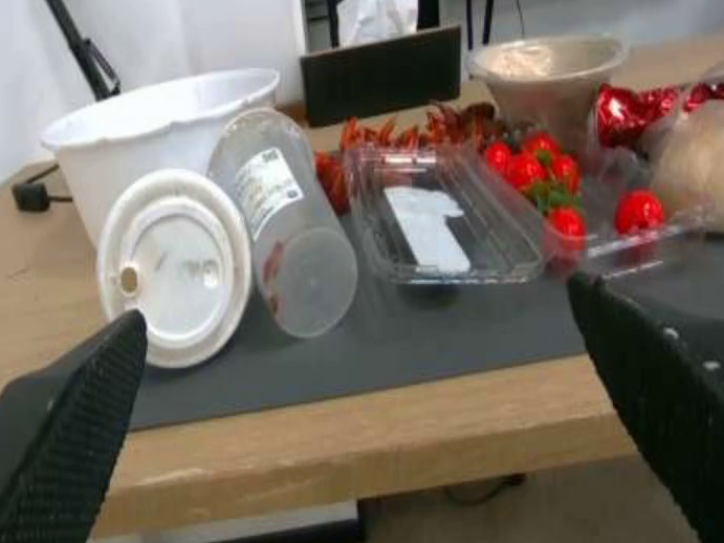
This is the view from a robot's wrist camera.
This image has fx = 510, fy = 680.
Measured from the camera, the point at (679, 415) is nine centimetres away.
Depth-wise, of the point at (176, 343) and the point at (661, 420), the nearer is the point at (661, 420).
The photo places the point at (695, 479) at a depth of nine centimetres.
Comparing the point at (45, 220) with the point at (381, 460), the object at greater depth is the point at (45, 220).
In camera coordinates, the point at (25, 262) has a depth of forty-five centimetres.
